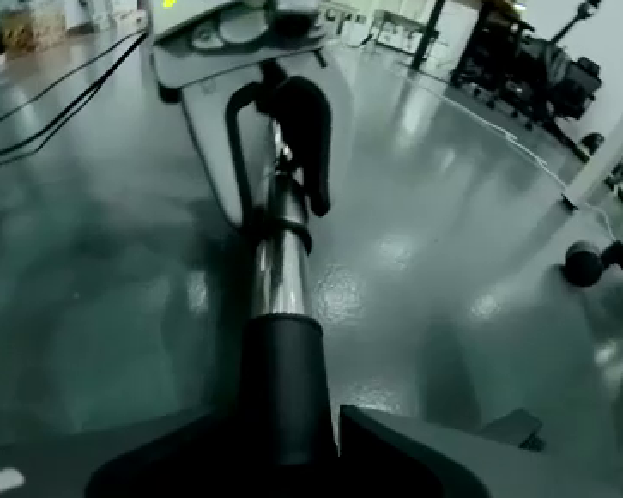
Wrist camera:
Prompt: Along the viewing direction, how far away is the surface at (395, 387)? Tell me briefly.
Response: Estimated at 16.7 cm.

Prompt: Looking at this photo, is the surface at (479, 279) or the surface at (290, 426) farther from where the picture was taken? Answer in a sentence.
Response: The surface at (479, 279) is the farther one.

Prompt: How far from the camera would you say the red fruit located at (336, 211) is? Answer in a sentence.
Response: I can't find the red fruit in this picture.

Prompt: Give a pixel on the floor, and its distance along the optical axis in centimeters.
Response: (464, 265), 28.3 cm

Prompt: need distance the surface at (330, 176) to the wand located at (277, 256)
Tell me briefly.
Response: 8.5 cm

